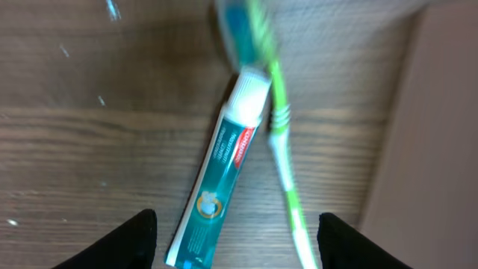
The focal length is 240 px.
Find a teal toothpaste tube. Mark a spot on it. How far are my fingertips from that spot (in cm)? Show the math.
Where the fingertips would meet: at (237, 221), depth: about 9.5 cm
Teal toothpaste tube: at (190, 255), depth: about 16.4 cm
Forward = object depth - fingertip depth = 16.4 - 9.5 = 6.9 cm
Right of the fingertips: about -3.3 cm
Down from the fingertips: about 4.8 cm
Straight-line distance = sqrt(forward^2 + right^2 + down^2) = sqrt(6.9^2 + (-3.3)^2 + 4.8^2) = 9.0 cm
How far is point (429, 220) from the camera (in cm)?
17.1
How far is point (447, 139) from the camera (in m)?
0.149
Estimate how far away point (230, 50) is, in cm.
12.8
